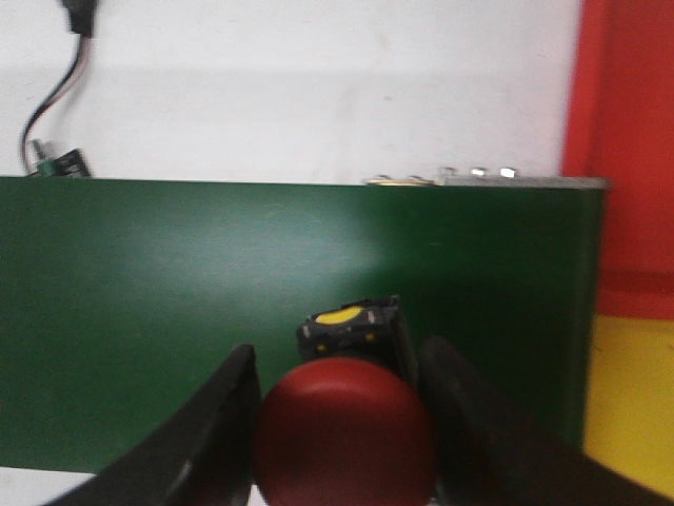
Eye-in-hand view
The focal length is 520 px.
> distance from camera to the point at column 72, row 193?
0.256 m
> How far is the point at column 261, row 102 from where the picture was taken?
0.320 m
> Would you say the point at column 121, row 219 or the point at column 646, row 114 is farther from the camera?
The point at column 646, row 114
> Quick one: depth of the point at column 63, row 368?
0.260 m
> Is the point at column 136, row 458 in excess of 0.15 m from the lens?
No
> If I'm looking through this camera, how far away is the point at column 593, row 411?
0.299 m
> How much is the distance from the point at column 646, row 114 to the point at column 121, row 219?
0.287 m
